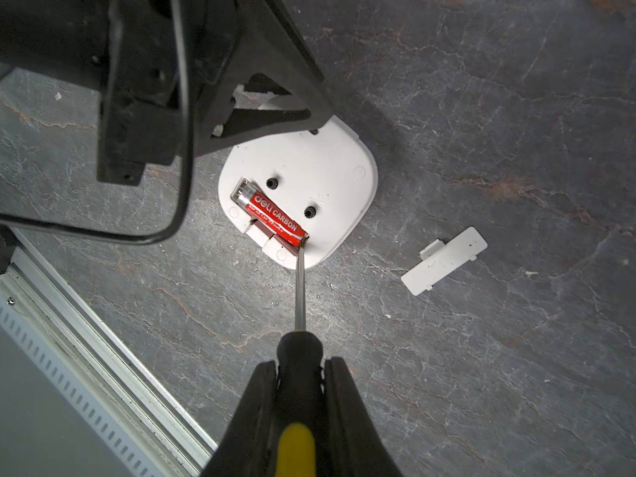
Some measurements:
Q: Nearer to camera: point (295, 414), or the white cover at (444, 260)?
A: Point (295, 414).
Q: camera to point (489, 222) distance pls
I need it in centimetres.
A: ~18.4 centimetres.
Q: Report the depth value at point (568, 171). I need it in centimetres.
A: ~17.1 centimetres.
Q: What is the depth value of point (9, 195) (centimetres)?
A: ~26.5 centimetres.
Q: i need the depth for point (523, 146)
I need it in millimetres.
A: ~172 millimetres.
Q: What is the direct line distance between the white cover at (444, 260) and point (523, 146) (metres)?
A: ~0.080 metres.
